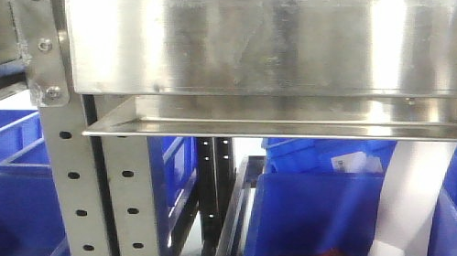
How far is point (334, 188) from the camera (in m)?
0.907
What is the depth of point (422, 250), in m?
0.865
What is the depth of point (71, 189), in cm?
50.0
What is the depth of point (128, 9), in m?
0.297
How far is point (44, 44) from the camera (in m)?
0.433
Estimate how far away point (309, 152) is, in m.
0.947
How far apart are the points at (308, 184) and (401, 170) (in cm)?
18.5
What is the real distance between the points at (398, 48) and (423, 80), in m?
0.027
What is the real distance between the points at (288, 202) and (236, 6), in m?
0.688
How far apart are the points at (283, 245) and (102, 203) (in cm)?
52.9
